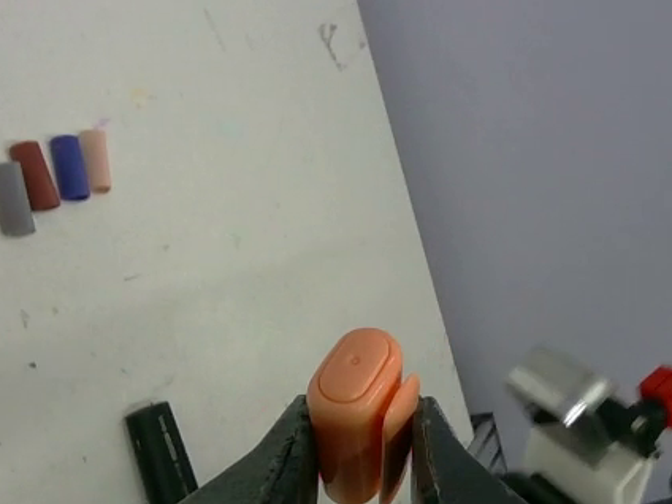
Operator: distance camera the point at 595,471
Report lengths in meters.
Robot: 0.228 meters
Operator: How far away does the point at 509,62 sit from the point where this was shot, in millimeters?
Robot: 647 millimeters
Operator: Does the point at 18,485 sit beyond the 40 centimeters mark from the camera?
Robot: no
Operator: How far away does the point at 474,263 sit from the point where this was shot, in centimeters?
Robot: 70.1 centimeters
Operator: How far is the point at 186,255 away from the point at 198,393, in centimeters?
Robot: 8.0 centimeters
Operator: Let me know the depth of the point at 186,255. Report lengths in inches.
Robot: 14.7 inches
